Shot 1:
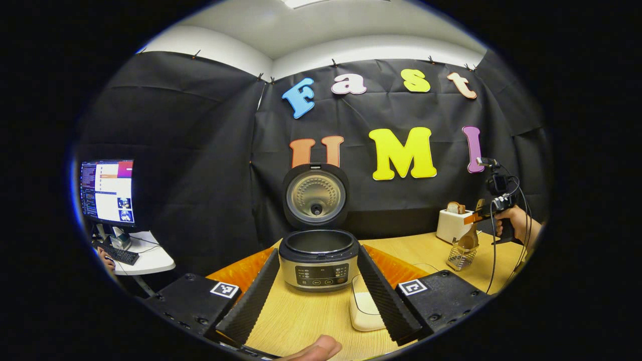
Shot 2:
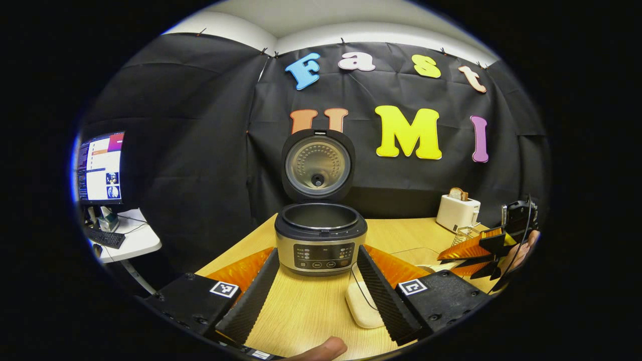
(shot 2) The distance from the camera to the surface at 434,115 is 22.7 inches.
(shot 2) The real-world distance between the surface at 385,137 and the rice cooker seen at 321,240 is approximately 25.0 inches.
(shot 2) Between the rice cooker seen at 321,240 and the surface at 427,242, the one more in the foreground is the rice cooker seen at 321,240.
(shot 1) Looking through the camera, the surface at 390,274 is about 3.5 inches away.
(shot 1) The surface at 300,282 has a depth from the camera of 11.9 inches.
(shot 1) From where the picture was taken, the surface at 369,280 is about 4.0 inches away.
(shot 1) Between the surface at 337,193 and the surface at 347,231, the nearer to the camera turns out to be the surface at 337,193.
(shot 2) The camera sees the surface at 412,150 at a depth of 25.8 inches.
